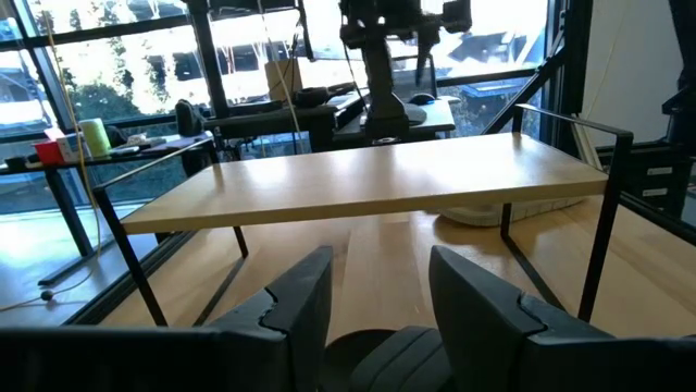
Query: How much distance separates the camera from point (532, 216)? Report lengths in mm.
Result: Approximately 537 millimetres.
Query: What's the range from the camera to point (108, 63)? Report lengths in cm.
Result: It's roughly 282 centimetres from the lens.
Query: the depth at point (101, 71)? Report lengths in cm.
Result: It's roughly 284 centimetres from the lens.
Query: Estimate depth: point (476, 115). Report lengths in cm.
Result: I'd estimate 301 centimetres.
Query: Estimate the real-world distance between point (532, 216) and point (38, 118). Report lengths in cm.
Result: About 385 centimetres, straight-line.
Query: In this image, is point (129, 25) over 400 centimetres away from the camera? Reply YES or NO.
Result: NO
